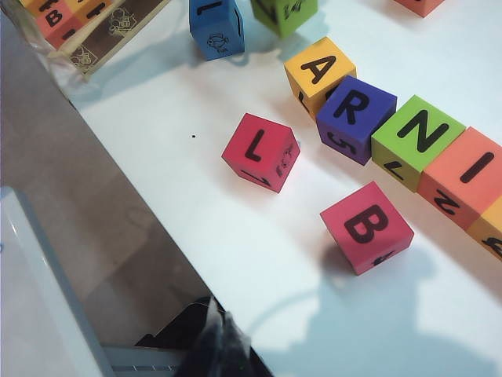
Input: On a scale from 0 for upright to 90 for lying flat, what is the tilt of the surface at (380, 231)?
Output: 89°
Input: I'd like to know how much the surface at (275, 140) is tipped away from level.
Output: 2°
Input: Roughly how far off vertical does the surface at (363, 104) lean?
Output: 90°
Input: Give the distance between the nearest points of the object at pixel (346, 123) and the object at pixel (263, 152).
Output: 2.3cm
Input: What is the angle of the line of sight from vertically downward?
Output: 27°
